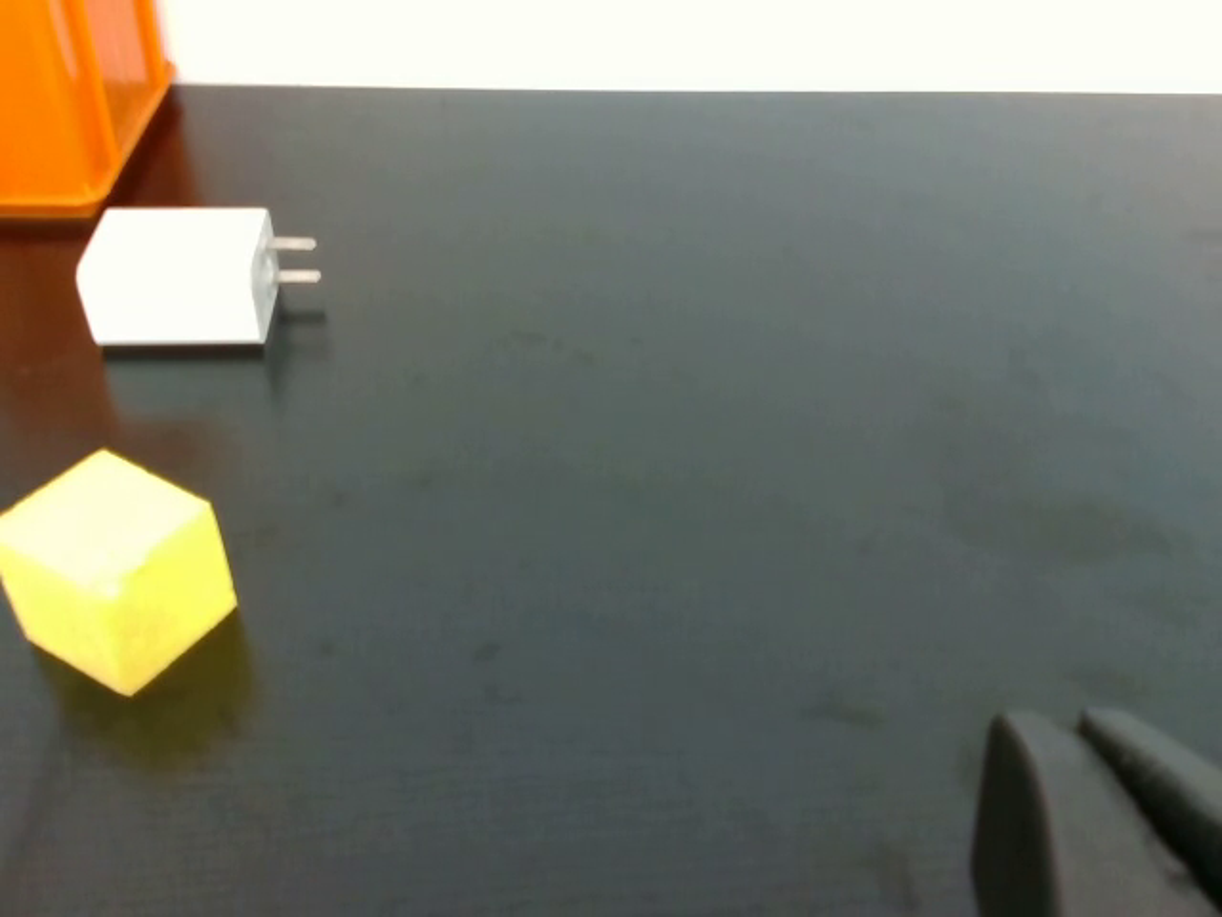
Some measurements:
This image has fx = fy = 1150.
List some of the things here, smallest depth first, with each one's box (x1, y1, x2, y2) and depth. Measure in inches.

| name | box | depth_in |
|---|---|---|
| yellow cube | [0, 451, 237, 695] | 10.0 |
| white power adapter | [76, 208, 321, 346] | 14.1 |
| orange plastic bin | [0, 0, 172, 218] | 16.3 |

